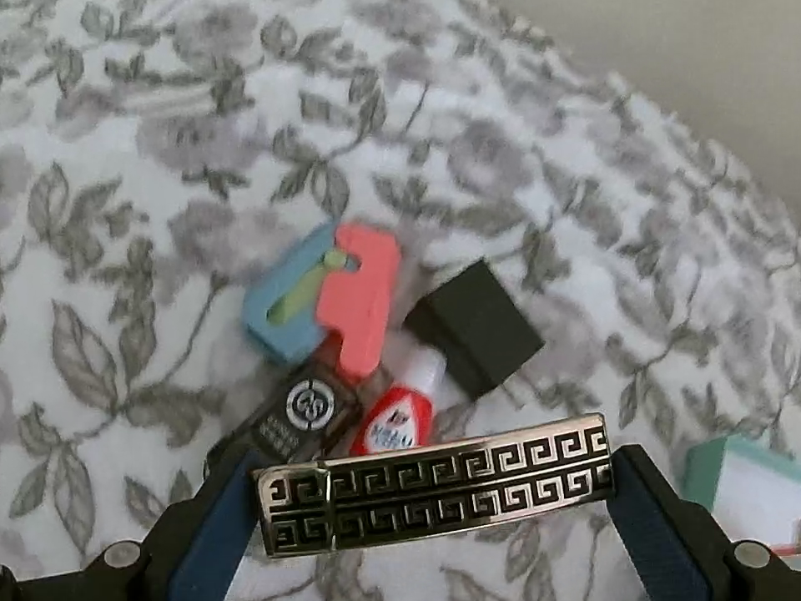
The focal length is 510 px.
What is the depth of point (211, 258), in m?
0.22
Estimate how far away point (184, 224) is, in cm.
22.2
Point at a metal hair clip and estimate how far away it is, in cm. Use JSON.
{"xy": [435, 497], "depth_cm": 10.3}
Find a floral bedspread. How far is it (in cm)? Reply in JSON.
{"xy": [17, 242], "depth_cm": 19.0}
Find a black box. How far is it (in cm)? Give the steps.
Pixel: (476, 326)
Opposite edges: (438, 285), (506, 379)
Apparent size = sqrt((506 - 438)^2 + (379 - 285)^2) = 116 px
Real size ≈ 4.8 cm
Depth = focal length * real size / apparent size = 510 * 4.8 / 116 = 21.1 cm
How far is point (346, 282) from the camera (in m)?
0.21
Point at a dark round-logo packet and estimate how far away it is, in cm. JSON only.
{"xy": [299, 411], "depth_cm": 17.9}
